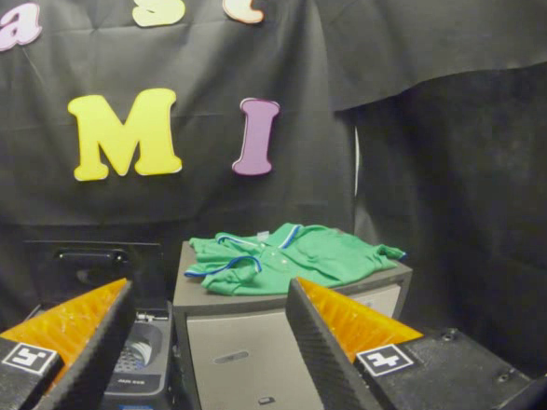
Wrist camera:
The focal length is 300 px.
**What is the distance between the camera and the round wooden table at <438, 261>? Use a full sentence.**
I'd need a view that shows the round wooden table, and this one doesn't.

**how far away is the grey cabinet at <255, 378> from the camera in this shot
Use a full sentence.**
The range from the camera to the grey cabinet at <255, 378> is 439 millimeters.

**What is the depth value of point <129, 166>? Use a full sentence.**
The estimated depth of point <129, 166> from the camera is 866 millimeters.

